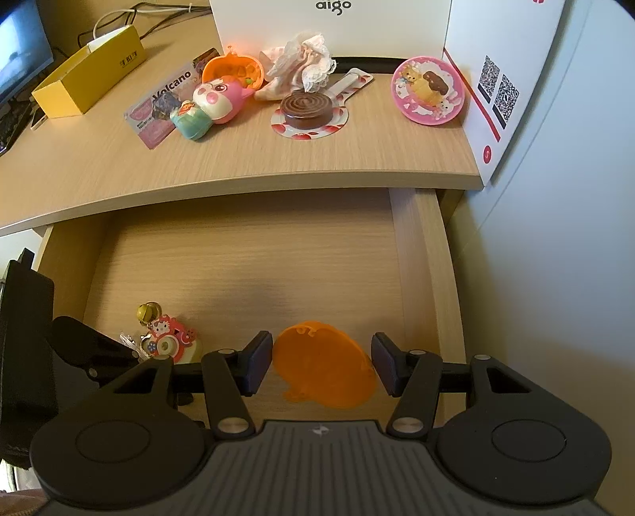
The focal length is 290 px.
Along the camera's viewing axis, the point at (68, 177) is 24.8 cm out.
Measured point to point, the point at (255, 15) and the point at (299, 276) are 24.9 cm apart.
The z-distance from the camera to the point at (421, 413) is 6.2 cm.
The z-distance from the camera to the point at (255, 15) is 19.2 cm.
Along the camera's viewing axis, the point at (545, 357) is 12.2 cm out.
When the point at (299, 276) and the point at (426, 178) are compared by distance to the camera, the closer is the point at (426, 178).
